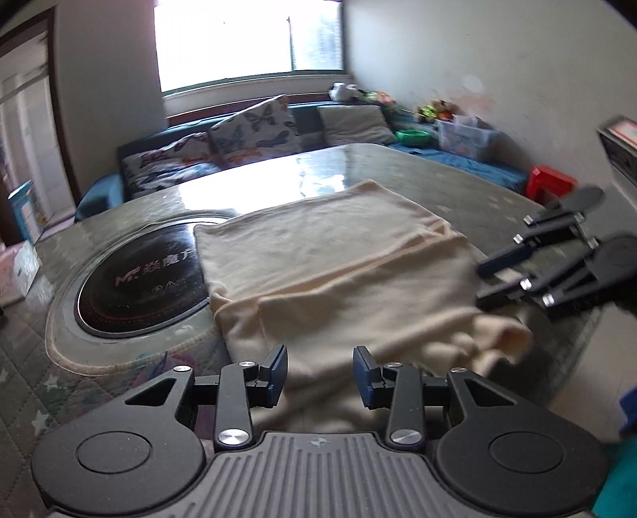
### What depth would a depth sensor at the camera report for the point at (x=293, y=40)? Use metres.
2.34 metres

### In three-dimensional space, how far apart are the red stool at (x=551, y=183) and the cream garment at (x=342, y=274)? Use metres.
1.72 metres

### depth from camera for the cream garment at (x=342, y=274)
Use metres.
0.27 metres

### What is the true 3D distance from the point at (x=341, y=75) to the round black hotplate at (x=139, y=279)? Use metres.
3.36 metres

